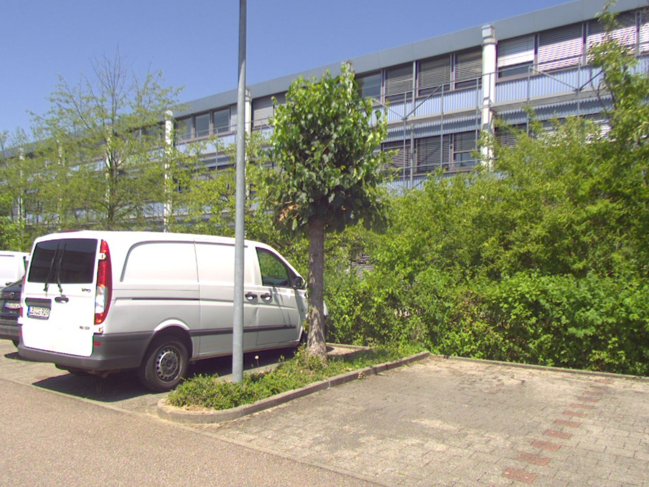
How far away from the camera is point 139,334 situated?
572 cm

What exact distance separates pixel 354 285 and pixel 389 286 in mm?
727

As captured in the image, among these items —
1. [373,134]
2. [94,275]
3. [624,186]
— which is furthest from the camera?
[624,186]

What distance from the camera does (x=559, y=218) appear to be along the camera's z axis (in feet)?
27.0

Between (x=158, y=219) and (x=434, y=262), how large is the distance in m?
21.7

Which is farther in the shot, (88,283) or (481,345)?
(481,345)

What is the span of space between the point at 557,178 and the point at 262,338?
625 centimetres

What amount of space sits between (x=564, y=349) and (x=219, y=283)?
16.8 ft

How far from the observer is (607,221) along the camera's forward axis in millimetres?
9267

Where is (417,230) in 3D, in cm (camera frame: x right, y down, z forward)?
(181, -24, 1062)

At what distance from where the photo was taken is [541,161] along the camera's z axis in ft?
33.8

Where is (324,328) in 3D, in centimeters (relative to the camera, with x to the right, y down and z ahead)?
(-1, 107, 693)

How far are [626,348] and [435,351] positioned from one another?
267cm

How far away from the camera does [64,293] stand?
5629 millimetres

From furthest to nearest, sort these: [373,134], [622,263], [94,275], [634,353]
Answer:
[622,263] > [634,353] > [373,134] > [94,275]

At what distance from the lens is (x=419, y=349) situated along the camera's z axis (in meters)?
8.72

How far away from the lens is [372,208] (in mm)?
7481

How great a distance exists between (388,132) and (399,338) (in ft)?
13.8

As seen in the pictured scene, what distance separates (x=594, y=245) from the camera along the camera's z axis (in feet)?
28.2

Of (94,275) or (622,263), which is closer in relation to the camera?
(94,275)

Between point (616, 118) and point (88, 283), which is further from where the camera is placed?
point (616, 118)

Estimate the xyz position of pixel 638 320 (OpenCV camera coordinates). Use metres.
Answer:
(4.11, 0.99, 7.37)

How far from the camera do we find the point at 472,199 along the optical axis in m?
10.9
